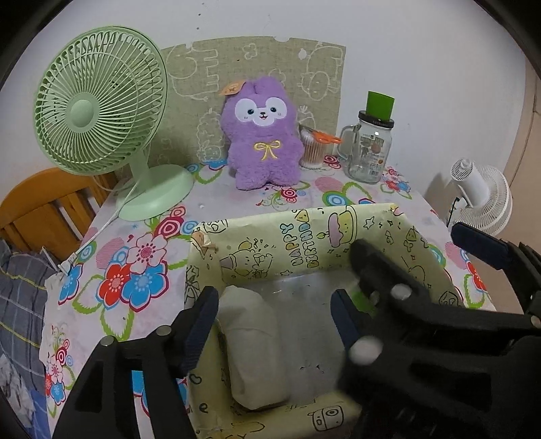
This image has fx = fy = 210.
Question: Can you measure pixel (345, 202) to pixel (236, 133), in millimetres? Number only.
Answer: 221

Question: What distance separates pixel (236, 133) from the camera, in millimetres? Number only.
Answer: 320

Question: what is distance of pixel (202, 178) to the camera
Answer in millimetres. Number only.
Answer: 395

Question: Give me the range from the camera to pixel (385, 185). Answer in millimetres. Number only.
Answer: 391

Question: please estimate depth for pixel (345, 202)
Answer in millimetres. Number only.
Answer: 342

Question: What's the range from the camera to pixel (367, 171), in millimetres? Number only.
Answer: 367

